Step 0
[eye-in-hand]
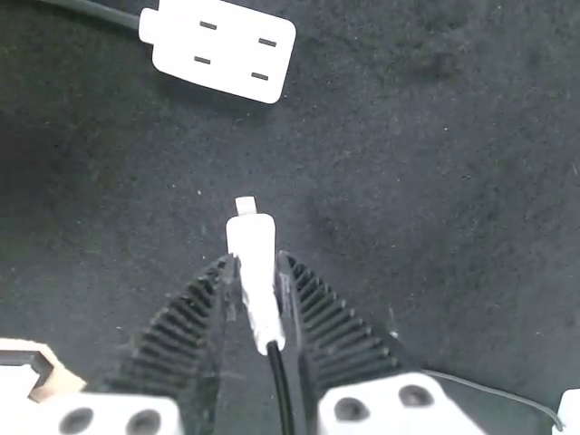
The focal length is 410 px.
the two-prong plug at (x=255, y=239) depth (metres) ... 0.132
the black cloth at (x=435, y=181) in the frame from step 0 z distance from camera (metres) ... 0.195
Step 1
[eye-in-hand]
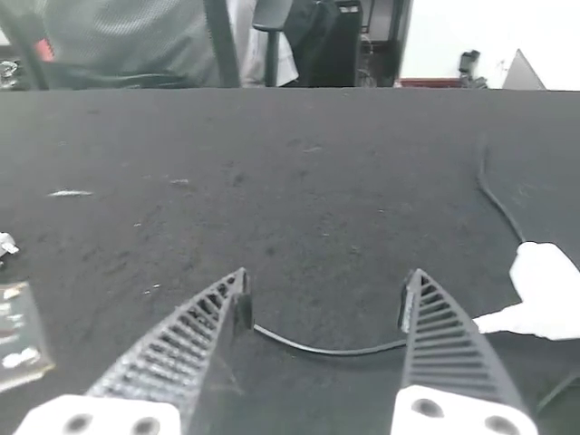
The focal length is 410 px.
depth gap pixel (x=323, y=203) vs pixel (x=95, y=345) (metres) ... 0.057
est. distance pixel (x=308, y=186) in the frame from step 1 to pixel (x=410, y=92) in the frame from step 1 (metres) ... 0.147
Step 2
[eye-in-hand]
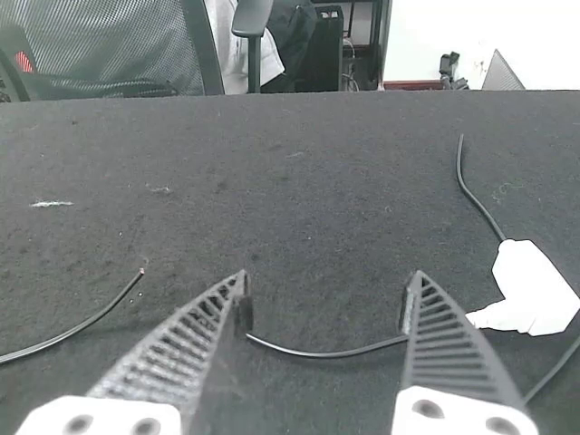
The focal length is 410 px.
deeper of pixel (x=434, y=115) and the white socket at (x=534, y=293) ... pixel (x=434, y=115)
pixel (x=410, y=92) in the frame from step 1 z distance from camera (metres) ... 0.378
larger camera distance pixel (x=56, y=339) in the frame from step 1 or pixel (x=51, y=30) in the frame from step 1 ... pixel (x=51, y=30) in the frame from step 1
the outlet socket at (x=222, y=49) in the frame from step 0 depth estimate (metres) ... 0.155
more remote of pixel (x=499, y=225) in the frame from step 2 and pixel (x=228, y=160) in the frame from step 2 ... pixel (x=228, y=160) in the frame from step 2
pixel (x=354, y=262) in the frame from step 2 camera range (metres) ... 0.264
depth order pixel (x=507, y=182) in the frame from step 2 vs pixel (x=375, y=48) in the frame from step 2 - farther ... pixel (x=375, y=48) in the frame from step 2
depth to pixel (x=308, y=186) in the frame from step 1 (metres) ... 0.313
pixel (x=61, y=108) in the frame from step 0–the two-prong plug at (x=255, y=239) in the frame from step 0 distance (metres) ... 0.105
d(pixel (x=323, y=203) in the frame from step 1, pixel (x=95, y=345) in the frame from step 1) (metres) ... 0.172
